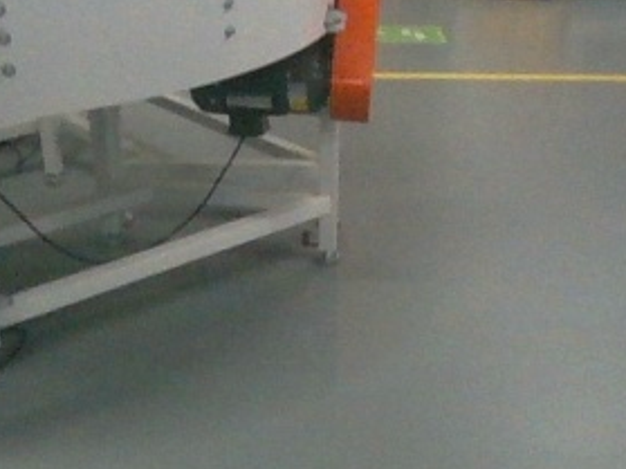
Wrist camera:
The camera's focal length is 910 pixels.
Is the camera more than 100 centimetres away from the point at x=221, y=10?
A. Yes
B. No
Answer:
A. Yes
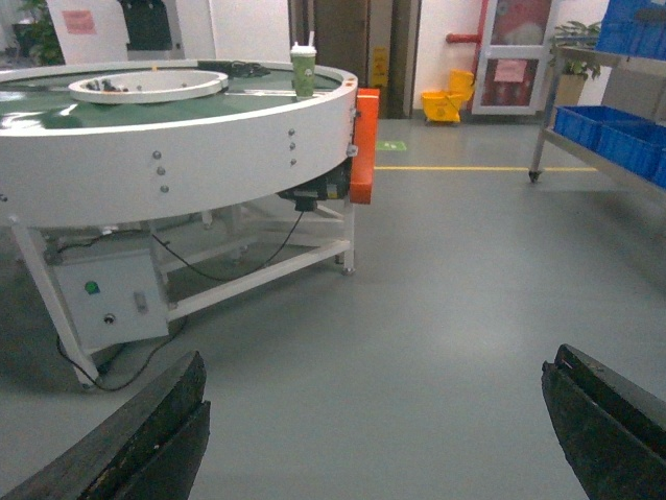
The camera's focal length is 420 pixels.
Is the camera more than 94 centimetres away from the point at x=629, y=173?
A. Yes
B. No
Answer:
A. Yes
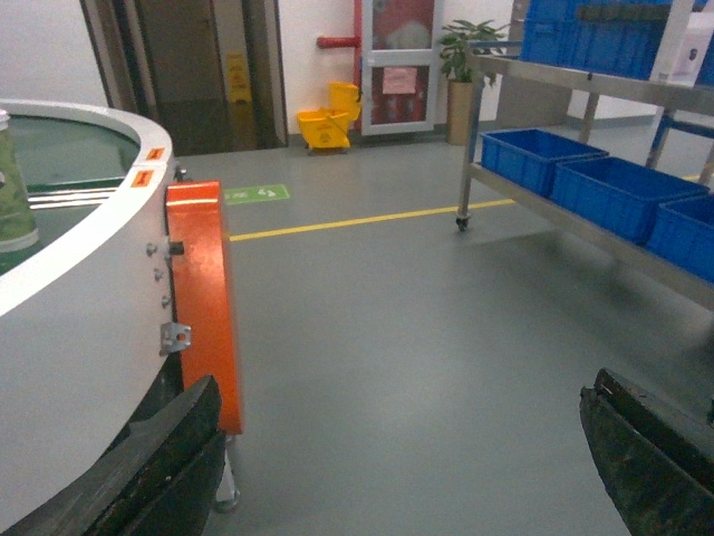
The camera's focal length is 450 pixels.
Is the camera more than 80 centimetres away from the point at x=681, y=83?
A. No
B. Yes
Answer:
B. Yes
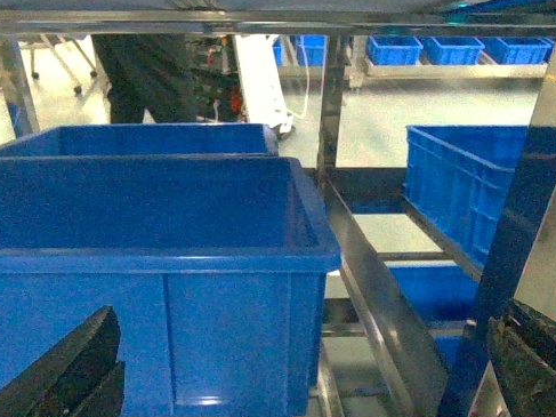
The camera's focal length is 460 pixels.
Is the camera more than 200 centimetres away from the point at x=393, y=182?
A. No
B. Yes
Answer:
A. No
